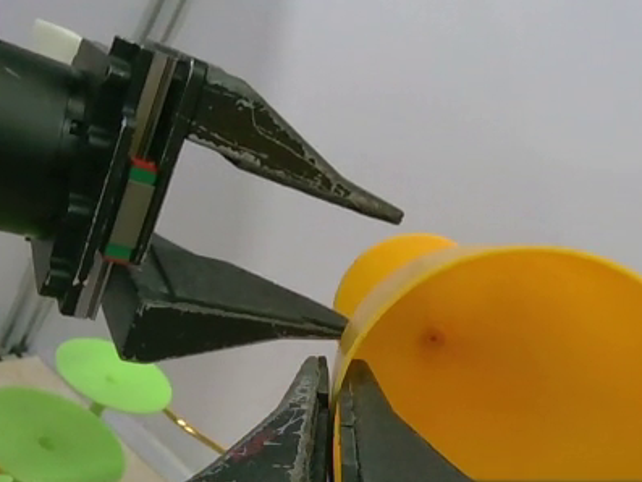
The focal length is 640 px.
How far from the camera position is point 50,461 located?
11.34 inches

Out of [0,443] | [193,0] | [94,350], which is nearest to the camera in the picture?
[0,443]

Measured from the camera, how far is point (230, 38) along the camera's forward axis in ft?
2.422

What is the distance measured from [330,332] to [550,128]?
1.445 ft

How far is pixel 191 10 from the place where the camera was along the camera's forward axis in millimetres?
762

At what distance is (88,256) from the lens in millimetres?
182

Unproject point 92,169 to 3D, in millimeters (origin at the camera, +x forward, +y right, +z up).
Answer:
(184, -64, 20)

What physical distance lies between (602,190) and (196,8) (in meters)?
0.495

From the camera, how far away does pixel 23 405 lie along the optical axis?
314 millimetres

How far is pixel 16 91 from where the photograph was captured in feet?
0.597

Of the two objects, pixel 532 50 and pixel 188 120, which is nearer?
pixel 188 120

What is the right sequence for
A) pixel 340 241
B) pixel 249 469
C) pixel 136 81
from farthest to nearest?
1. pixel 340 241
2. pixel 136 81
3. pixel 249 469

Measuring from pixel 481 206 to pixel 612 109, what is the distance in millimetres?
144

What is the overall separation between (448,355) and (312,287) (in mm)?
518

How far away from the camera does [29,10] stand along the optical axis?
25.65 inches

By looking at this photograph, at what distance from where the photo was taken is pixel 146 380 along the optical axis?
1.357ft

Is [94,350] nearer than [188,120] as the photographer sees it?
No

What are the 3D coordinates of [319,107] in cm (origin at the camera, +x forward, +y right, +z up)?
(68.9, -0.1, 14.1)

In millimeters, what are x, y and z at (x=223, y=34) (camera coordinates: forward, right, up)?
(742, -109, 233)

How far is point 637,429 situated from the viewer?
140 mm

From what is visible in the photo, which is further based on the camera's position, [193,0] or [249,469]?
[193,0]

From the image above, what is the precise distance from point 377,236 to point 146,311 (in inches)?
19.18

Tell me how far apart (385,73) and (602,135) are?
0.221m
